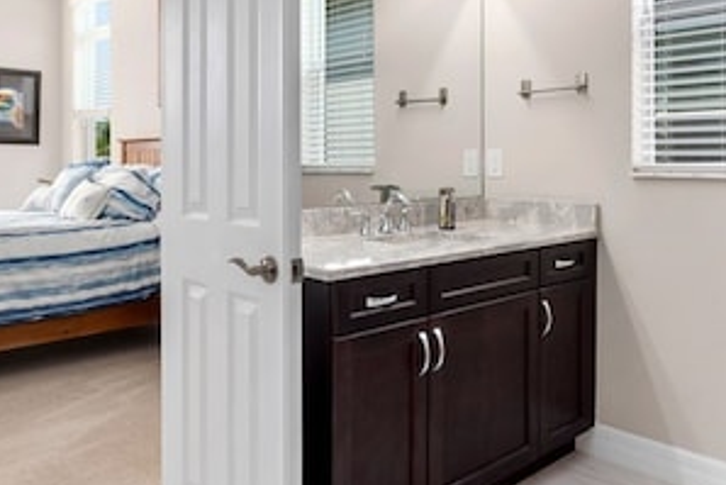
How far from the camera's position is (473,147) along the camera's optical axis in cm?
301

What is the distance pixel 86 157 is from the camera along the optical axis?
6.24 metres

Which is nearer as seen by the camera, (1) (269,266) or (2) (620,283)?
(1) (269,266)

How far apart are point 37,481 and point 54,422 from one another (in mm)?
570

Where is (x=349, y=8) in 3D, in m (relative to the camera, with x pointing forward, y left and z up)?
(2.66, 0.06, 0.95)

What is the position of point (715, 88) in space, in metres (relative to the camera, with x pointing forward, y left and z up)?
(2.43, -1.25, 0.56)

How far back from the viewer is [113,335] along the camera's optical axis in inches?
178

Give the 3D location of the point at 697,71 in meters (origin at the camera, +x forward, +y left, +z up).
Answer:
(2.45, -1.21, 0.63)

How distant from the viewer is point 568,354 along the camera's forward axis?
2677mm

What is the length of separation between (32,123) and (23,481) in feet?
15.1

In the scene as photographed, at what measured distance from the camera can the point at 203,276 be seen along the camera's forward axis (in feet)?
5.97

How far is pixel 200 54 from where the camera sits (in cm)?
176

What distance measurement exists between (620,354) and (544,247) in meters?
0.60

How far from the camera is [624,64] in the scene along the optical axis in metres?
2.58

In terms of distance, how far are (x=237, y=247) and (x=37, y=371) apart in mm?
2685

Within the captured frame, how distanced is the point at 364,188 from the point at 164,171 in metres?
0.95

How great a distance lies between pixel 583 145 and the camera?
8.99 feet

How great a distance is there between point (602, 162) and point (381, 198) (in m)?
0.88

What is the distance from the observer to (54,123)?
21.0 ft

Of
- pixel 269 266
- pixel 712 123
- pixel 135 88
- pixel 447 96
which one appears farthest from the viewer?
pixel 135 88

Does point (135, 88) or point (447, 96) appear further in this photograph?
point (135, 88)

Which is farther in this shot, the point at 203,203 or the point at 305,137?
the point at 305,137

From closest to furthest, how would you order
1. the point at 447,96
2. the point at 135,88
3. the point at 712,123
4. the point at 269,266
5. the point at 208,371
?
the point at 269,266 → the point at 208,371 → the point at 712,123 → the point at 447,96 → the point at 135,88
